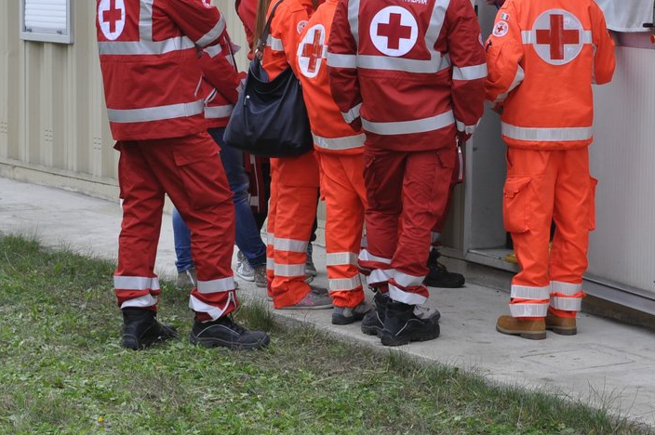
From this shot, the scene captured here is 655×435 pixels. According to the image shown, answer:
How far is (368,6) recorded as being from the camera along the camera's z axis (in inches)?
258

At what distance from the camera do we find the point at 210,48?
21.9 ft

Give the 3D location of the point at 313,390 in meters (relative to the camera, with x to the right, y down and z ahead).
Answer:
(-0.05, 0.67, 6.04)

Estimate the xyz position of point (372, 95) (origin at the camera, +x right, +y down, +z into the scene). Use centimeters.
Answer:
(19, -52, 659)

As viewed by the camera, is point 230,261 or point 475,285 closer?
point 230,261

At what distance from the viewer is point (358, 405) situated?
19.0 feet

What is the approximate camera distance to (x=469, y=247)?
822cm

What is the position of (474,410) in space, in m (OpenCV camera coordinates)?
(0.54, 0.71, 5.71)

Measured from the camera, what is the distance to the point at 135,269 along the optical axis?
6.75 meters

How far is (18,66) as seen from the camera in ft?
41.2

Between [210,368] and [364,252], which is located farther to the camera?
[364,252]

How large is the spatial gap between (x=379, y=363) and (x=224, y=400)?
83 centimetres

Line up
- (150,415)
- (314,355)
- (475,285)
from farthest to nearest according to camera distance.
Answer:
(475,285) → (314,355) → (150,415)

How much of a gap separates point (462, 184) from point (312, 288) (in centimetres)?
107

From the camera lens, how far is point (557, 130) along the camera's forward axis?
671 cm

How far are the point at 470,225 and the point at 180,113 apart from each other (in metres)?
2.22

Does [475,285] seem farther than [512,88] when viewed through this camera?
Yes

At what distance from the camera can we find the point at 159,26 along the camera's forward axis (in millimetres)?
6496

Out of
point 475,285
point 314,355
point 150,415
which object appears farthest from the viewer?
point 475,285

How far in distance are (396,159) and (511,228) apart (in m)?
0.61

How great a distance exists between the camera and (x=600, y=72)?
682cm

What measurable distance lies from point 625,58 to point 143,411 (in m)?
2.84

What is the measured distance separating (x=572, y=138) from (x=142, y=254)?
1.94 m
